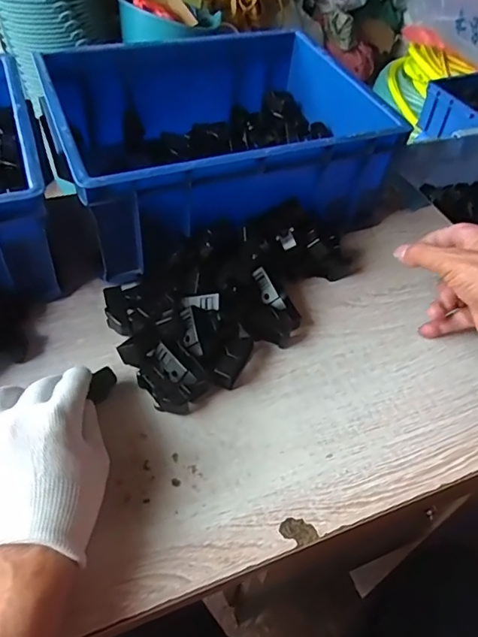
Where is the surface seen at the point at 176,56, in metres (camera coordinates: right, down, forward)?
(-0.076, -0.318, 0.619)

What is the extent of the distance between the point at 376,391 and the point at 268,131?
1.308 ft

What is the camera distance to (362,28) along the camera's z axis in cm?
237.4

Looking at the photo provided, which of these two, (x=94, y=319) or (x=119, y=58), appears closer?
(x=94, y=319)

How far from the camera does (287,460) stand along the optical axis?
411mm

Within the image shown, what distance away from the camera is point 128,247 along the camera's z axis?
0.506m

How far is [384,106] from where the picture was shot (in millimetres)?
543

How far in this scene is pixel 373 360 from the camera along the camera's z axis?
48.2cm

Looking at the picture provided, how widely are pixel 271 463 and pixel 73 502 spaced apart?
15.5 cm

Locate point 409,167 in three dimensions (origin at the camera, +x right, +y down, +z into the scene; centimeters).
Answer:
(30.2, -26.9, 90.5)

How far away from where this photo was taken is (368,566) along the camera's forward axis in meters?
1.040

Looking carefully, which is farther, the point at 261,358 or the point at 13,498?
the point at 261,358

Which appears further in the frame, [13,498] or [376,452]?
[376,452]

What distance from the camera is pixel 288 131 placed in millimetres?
653

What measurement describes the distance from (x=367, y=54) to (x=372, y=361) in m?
2.353

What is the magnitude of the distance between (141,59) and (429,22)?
1.385m

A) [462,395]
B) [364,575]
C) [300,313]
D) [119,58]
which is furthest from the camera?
[364,575]

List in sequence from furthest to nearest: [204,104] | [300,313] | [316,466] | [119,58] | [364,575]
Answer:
[364,575] > [204,104] > [119,58] > [300,313] > [316,466]

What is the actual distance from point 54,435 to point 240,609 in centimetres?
85.1

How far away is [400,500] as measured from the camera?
39.4 cm

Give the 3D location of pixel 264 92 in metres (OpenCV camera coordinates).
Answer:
(0.036, -0.314, 0.707)

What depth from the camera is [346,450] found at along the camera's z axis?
0.419 meters

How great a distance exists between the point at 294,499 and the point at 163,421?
0.403ft
